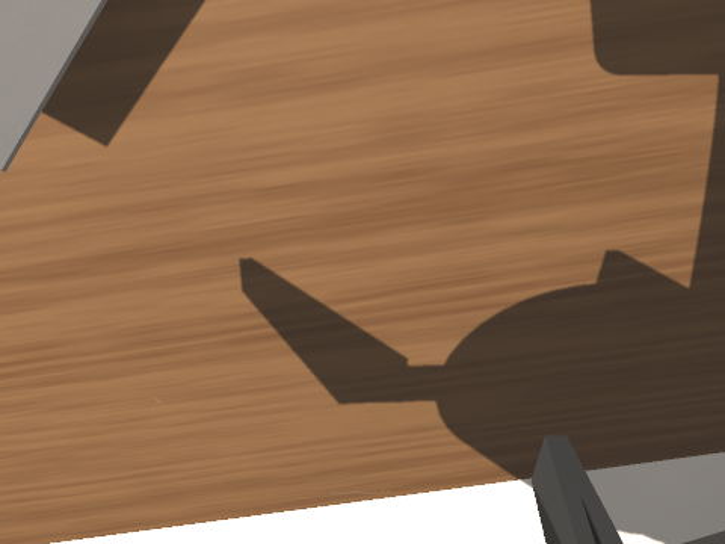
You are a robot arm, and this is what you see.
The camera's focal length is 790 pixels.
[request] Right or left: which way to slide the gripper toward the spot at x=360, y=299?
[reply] I'd say right.
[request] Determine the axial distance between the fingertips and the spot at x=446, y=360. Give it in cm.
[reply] The spot at x=446, y=360 is 10.0 cm ahead.
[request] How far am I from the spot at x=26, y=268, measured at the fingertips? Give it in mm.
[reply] 120 mm from the fingertips.
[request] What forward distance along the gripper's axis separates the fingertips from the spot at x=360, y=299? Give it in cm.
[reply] That'd be 9.8 cm.
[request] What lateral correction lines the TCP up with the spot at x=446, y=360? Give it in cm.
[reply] Best guess: 5.6 cm right.
